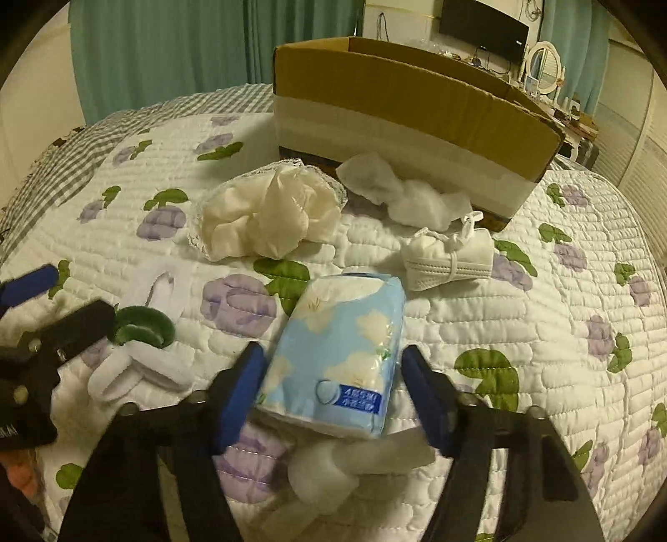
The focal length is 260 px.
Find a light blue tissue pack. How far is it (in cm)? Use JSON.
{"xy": [338, 355], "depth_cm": 9.6}
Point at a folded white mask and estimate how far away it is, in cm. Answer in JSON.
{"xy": [450, 259], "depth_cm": 13.2}
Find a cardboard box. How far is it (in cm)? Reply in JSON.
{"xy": [396, 100], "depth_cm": 13.0}
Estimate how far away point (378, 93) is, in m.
0.130
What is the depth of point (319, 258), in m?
0.163
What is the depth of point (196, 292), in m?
0.143
